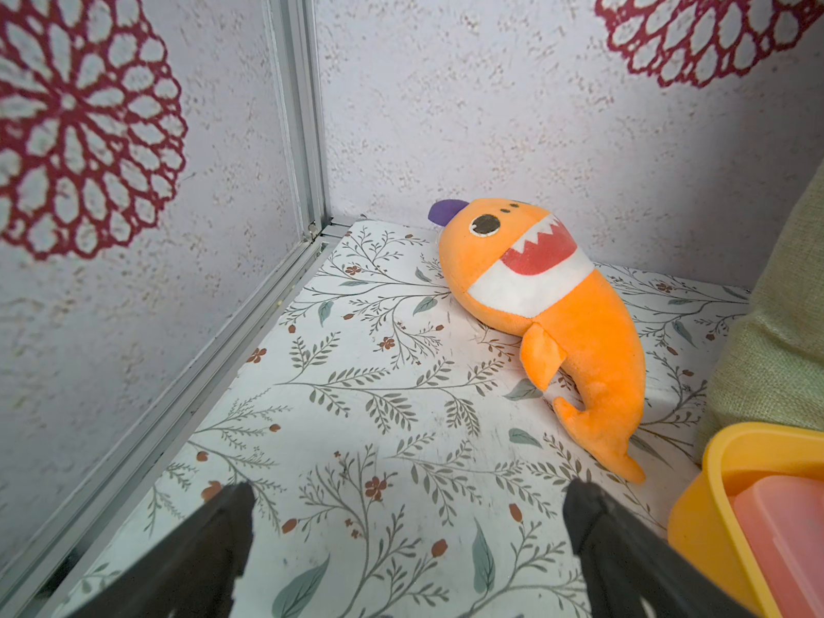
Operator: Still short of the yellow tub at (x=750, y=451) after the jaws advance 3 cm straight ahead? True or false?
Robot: true
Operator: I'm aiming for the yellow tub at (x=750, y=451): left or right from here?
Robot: The answer is right.
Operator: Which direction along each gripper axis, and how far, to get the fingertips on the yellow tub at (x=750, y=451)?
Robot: It's 17.2 cm right, 5.6 cm down and 6.5 cm forward.
